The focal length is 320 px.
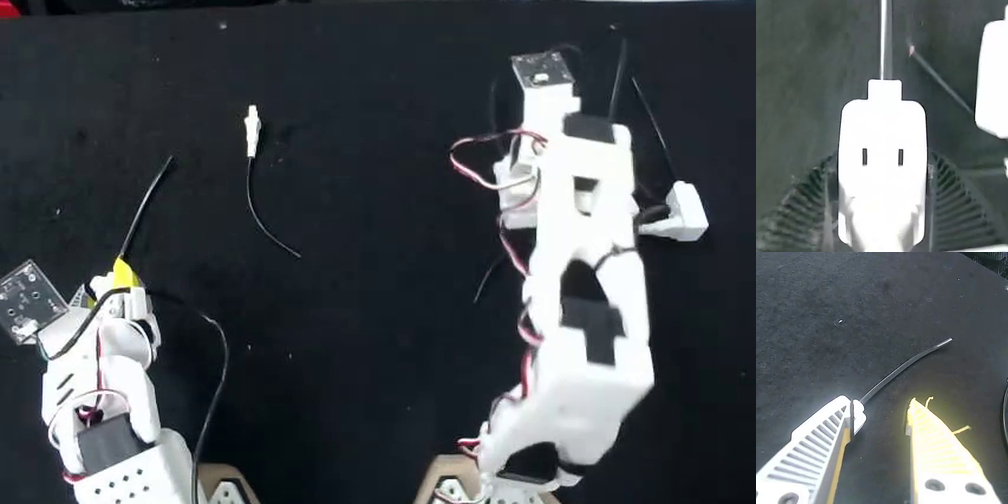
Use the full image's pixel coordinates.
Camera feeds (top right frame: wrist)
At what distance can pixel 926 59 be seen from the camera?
150 millimetres

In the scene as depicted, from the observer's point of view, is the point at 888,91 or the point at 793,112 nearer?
the point at 888,91

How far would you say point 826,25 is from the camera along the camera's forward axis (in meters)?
0.148

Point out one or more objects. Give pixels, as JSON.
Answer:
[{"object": "white outlet socket", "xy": [882, 125]}]

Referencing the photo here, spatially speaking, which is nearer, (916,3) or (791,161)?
(916,3)

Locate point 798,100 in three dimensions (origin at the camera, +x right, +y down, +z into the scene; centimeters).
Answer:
(-4.1, -1.3, 15.8)

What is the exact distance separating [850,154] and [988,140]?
3.09 inches

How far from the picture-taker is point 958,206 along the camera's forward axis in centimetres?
9.7

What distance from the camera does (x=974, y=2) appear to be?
0.464ft

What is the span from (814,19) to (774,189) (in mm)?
90

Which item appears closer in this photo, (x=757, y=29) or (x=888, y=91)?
(x=888, y=91)

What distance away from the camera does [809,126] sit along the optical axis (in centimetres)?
16.2

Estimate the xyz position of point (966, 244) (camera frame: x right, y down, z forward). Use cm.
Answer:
(2.3, 3.1, 8.4)

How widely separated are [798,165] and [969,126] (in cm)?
9.0

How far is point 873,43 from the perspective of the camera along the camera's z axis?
5.86 inches

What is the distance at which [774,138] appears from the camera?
164mm

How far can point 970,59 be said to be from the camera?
14.9cm

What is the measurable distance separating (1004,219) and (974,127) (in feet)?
0.182
